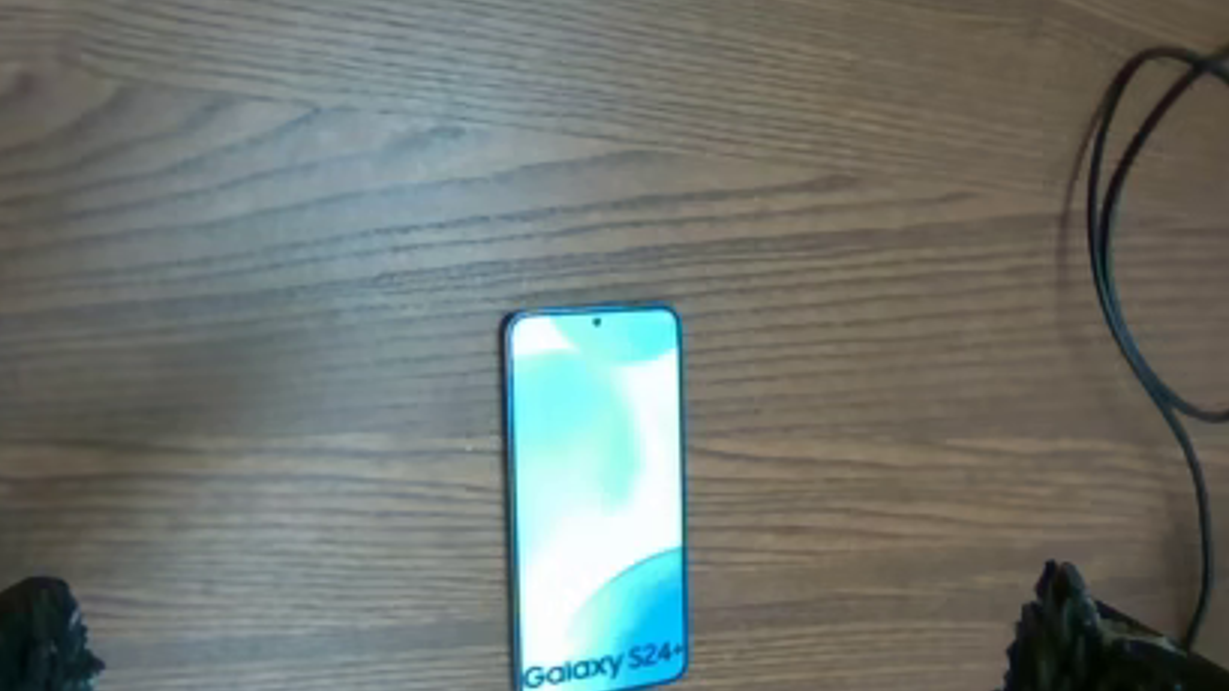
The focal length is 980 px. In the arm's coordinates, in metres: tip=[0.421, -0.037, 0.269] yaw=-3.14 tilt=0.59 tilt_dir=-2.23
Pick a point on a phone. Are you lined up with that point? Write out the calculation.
Phone: pixel (593, 359)
Going straight down, the gripper lands at: (263, 379)
Gap right in the image ≈ 0.125 m
Gap up in the image ≈ 0.007 m
Image right, in the arm's axes = (cos(yaw), sin(yaw)) = (cos(-3.14), sin(-3.14)) = (-1.000, -0.002)
Image up, in the arm's axes = (-sin(yaw), cos(yaw)) = (0.002, -1.000)
Move = gap right × image right + gap up × image up = 0.125 × (-1.000, -0.002) + 0.007 × (0.002, -1.000) = (-0.125, -0.007) m
Target = tip + move = (0.421, -0.037) + (-0.125, -0.007) = (0.296, -0.044) m
Length of the move = √((-0.125)² + (-0.007)²) = 0.125 m
Lined up (within 0.02 m)? 0.125 ≥ 0.02, so no
